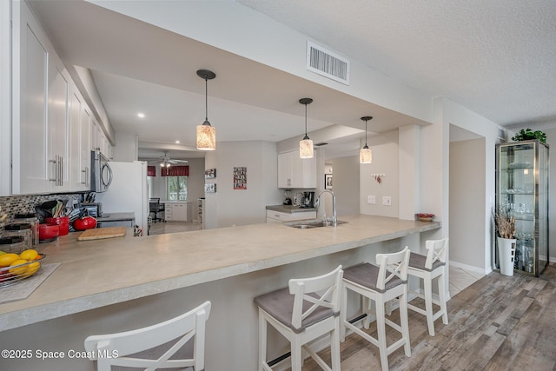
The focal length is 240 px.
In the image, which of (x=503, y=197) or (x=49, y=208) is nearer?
(x=49, y=208)

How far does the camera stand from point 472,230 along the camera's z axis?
3977 millimetres

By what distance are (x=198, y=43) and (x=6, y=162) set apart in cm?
101

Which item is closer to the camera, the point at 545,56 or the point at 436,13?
the point at 436,13

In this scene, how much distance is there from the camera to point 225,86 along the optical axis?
186 centimetres

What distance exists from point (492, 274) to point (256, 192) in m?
4.54

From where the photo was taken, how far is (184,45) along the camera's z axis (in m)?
1.33

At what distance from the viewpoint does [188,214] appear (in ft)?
30.8

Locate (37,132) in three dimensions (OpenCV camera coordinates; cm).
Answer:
(-117, -26, 115)

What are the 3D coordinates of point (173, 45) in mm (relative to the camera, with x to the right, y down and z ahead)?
(-593, -793, 1335)

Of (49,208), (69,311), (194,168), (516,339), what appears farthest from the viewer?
(194,168)

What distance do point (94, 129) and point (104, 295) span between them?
2456 millimetres

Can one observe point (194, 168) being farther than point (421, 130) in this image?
Yes

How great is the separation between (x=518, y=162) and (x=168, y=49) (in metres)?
5.26

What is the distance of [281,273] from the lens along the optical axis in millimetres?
1836

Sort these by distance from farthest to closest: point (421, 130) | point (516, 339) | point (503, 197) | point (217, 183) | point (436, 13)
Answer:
point (217, 183) > point (503, 197) > point (421, 130) > point (516, 339) > point (436, 13)

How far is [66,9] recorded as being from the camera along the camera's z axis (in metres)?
1.09

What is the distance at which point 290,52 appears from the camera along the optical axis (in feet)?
5.38

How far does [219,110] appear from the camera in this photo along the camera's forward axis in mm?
3512

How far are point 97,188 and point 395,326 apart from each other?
126 inches

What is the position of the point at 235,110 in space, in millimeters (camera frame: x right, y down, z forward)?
(-632, -1120, 3531)

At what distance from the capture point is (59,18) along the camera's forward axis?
115 centimetres

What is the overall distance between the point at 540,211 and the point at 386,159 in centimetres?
283
